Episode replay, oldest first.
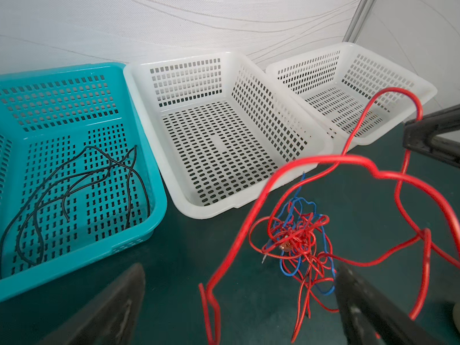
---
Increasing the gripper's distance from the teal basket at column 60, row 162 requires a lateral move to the right.
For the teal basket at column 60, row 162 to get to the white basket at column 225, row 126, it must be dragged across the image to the right.
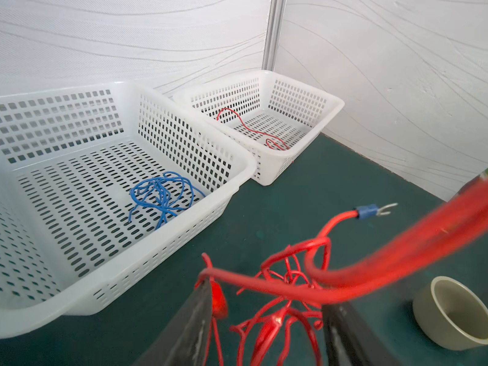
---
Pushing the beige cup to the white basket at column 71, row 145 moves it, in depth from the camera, farther
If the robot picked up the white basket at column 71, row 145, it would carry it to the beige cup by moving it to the right in the frame.
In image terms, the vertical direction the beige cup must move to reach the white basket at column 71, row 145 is up.
